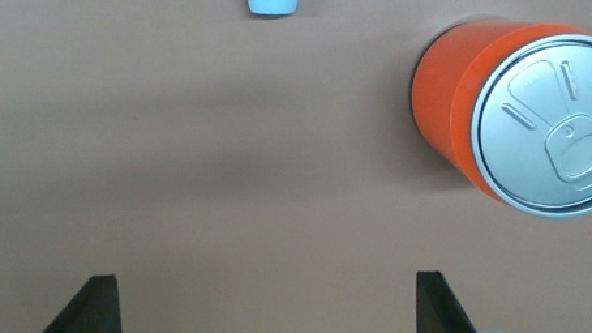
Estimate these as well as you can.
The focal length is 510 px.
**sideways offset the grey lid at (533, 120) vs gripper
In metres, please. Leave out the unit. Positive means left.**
-0.216

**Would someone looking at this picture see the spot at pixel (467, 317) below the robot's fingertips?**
yes

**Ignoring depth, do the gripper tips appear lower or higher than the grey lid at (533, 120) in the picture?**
lower

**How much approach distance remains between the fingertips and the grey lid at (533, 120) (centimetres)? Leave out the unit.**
27.6

